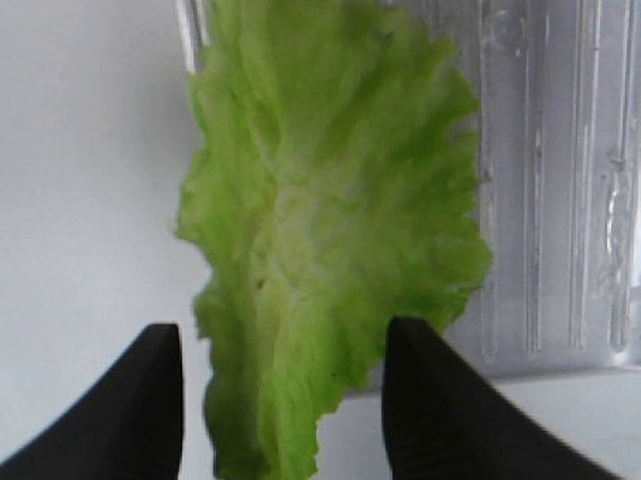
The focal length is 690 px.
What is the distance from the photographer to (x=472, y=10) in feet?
0.510

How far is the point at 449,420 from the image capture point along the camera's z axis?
88 millimetres

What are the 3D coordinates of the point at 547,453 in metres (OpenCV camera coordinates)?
(0.025, 0.023, 0.081)

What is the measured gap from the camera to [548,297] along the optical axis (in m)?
0.186

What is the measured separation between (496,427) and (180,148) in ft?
0.340

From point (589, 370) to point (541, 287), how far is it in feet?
0.097

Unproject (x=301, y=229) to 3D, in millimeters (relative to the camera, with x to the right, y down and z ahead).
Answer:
(-4, -2, 159)

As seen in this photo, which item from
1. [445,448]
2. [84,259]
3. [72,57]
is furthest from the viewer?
[84,259]

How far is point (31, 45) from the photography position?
0.151m

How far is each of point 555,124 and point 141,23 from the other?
0.099 metres

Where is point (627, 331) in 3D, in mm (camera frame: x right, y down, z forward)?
(80, 24, 192)

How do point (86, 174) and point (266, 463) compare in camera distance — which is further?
point (86, 174)

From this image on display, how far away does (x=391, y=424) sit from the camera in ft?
0.381

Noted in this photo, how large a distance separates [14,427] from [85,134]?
8.7 cm

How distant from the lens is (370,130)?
0.157 meters

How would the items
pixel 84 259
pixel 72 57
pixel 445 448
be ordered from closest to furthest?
pixel 445 448, pixel 72 57, pixel 84 259

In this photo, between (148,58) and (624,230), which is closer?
(148,58)

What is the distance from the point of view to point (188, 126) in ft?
0.529

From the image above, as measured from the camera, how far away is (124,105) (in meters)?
0.158

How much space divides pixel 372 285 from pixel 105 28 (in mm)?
87

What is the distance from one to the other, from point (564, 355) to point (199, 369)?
0.319 ft

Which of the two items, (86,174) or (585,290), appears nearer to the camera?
(86,174)

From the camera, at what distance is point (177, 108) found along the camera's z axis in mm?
159
